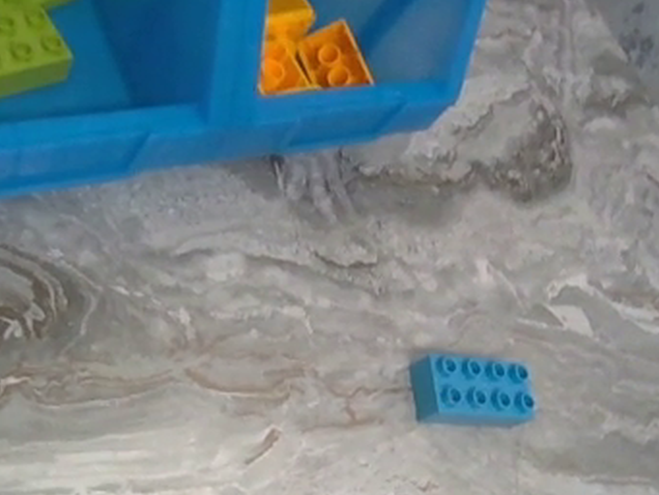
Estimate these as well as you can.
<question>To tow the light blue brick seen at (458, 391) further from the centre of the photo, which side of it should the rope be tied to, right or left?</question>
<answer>right</answer>
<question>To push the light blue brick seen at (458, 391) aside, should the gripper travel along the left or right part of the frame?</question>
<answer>right</answer>
